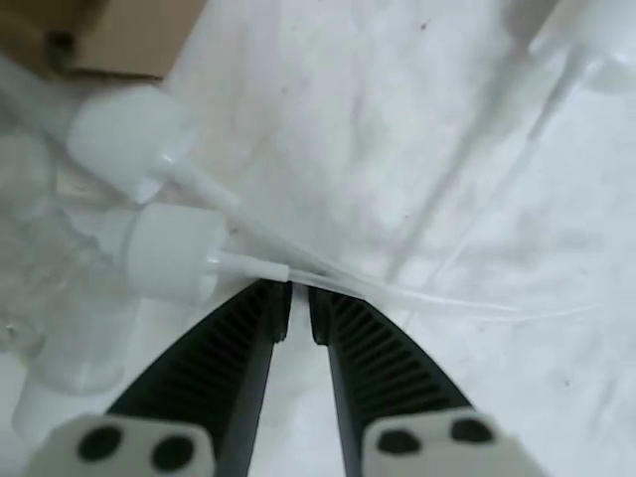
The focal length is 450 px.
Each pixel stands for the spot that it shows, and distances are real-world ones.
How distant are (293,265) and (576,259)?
83 millimetres

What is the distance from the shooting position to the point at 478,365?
141 mm

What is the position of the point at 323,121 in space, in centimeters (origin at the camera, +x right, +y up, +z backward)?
(-0.1, 3.1, -11.8)

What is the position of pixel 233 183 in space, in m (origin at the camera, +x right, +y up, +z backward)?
(-0.026, 0.015, -0.120)

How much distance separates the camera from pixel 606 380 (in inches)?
5.73

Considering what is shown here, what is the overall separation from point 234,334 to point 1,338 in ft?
0.232

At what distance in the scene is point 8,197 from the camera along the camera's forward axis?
0.369 feet

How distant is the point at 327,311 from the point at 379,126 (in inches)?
1.99

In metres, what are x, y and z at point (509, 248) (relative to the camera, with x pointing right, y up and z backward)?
(0.052, -0.003, -0.130)

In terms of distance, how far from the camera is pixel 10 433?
0.454 ft

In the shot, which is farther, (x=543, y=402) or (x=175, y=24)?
(x=543, y=402)

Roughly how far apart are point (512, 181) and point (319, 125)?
5.6 cm

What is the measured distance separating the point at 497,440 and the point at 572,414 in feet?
0.309

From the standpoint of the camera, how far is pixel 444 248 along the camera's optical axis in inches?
5.04

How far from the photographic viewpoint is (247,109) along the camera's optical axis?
116mm

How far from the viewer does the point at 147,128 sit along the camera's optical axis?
103 mm

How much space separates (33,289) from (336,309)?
80mm

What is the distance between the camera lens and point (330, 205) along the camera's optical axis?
0.123 m

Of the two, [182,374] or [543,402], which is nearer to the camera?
[182,374]

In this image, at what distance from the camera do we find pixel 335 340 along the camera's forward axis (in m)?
0.107
